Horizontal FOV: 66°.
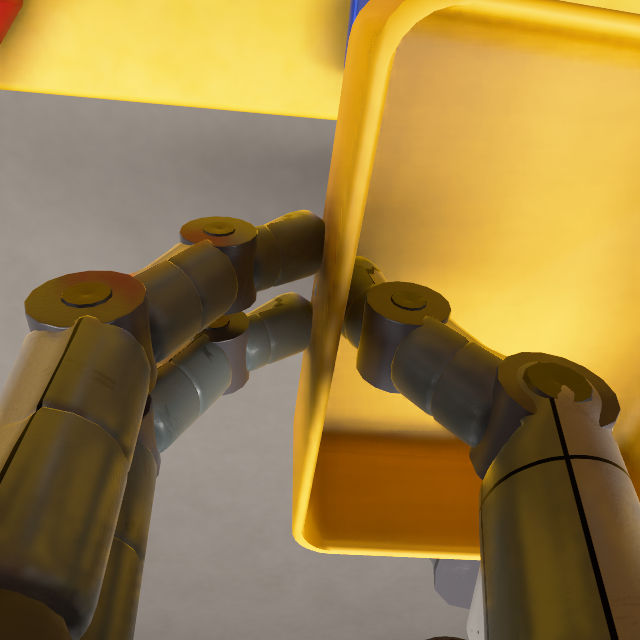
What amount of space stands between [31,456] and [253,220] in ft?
4.228

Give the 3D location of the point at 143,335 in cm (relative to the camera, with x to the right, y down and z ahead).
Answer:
(-2.8, 0.2, 7.8)

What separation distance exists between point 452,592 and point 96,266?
3.828 ft

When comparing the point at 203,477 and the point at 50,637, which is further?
the point at 203,477

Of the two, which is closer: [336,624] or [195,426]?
[195,426]

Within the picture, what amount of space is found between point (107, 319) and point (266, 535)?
2160 millimetres

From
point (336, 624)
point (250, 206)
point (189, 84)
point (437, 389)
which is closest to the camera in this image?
point (437, 389)

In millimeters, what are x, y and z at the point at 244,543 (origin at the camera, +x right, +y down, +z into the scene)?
(-316, 935, 2055)

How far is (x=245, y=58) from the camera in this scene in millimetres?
444

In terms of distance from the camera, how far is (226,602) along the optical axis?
229.5cm

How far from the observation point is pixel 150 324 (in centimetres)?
8.1

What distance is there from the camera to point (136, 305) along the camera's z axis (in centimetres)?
7.5

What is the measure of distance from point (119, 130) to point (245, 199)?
333 mm

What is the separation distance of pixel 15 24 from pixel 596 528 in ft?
1.799

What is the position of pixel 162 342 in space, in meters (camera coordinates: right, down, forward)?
(-0.027, 0.004, 0.083)

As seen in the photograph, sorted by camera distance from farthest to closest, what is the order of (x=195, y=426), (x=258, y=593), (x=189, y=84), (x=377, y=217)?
1. (x=258, y=593)
2. (x=195, y=426)
3. (x=189, y=84)
4. (x=377, y=217)

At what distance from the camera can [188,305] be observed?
0.087m

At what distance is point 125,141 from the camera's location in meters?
1.184

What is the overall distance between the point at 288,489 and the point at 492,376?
6.264 ft

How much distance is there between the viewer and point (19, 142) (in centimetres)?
117.9

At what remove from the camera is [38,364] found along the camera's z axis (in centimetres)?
6.4

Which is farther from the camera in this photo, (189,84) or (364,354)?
(189,84)

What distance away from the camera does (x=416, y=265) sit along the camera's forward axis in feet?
0.439
